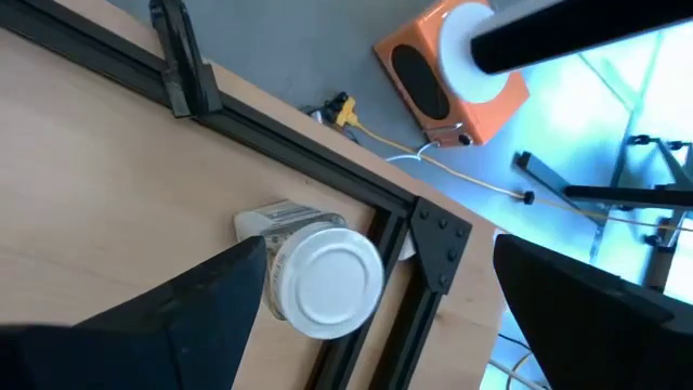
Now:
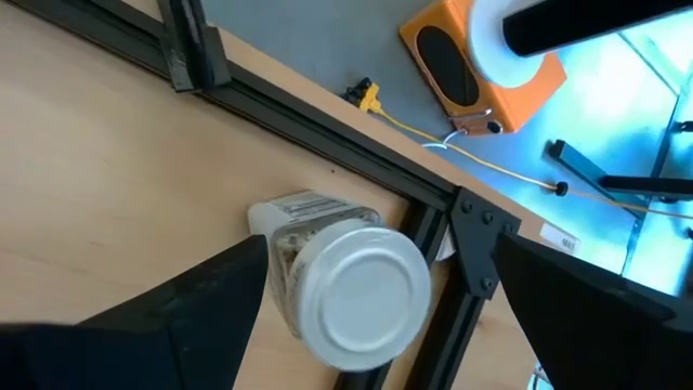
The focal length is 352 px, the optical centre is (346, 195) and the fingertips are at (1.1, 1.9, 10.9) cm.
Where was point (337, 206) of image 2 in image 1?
[310, 213]
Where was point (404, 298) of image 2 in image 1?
[361, 282]
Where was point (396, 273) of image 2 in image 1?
[355, 263]
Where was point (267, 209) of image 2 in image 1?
[252, 216]
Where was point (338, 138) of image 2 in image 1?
[312, 155]
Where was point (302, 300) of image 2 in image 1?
[282, 285]
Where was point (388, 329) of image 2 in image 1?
[349, 307]
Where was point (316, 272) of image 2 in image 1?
[292, 262]
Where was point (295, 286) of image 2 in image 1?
[276, 274]
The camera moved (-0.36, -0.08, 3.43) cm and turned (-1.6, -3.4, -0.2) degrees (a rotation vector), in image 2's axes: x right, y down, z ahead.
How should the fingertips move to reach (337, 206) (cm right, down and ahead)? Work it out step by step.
Match in image 1: (310, 213)
Lens distortion: small
With the camera's turn undone = (310, 213) rotated by (1.6, 3.4, 0.2) degrees = (331, 203)
Disparity in x = 331 − 337 = -6 px, too small to triangulate
Depth by eye ≈ 14.9 cm
Right of the camera = (x − centre x) × depth ÷ focal length = (337 − 346) × 14.9 ÷ 352 = -0.4 cm
Down from the camera = (y − centre y) × depth ÷ focal length = (206 − 195) × 14.9 ÷ 352 = 0.5 cm
Offset = (right, down, depth) − fingertips = (-0.4, 0.5, 14.9) − (1.1, 1.9, 10.9) = (-1.5, -1.4, 4.0) cm
Would the fingertips close on that exact spot? no
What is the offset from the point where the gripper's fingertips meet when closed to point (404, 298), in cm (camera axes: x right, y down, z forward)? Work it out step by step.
Match in image 1: (361, 282)
Lens distortion: small
With the camera's turn undone = (361, 282) rotated by (1.6, 3.4, 0.2) degrees = (382, 272)
Disparity in y = 272 − 298 = -26 px
Pixels from centre = 272 − 195 = 77 px
Depth = (focal length × move down − pixels from centre × move ahead) ÷ disparity = (352 × (-0.08) − 77 × 3.43) ÷ (-26) = (-28.16 − 264.11) ÷ (-26) = -292.27 ÷ (-26) = 11.2 cm
Right of the camera = (x − centre x) × depth ÷ focal length = (404 − 346) × 11.2 ÷ 352 = 1.8 cm
Down from the camera = (y − centre y) × depth ÷ focal length = (298 − 195) × 11.2 ÷ 352 = 3.3 cm
Offset = (right, down, depth) − fingertips = (1.8, 3.3, 11.2) − (1.1, 1.9, 10.9) = (0.7, 1.4, 0.3) cm
Would the fingertips close on that exact spot? maybe
